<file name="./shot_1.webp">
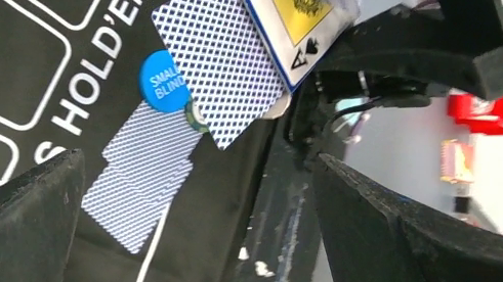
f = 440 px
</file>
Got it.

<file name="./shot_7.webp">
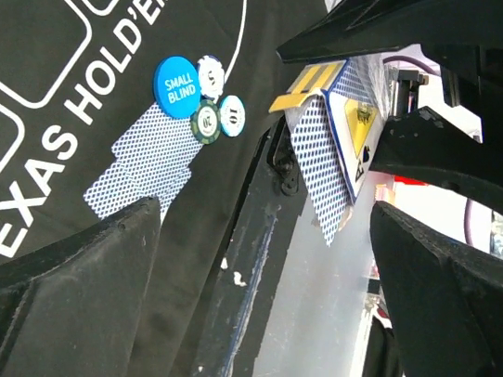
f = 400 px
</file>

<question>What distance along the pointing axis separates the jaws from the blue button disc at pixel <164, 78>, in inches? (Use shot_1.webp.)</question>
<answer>6.4</answer>
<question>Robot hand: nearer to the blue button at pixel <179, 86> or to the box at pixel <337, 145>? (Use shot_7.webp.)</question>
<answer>box</answer>
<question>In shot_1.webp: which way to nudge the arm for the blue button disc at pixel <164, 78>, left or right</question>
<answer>left</answer>
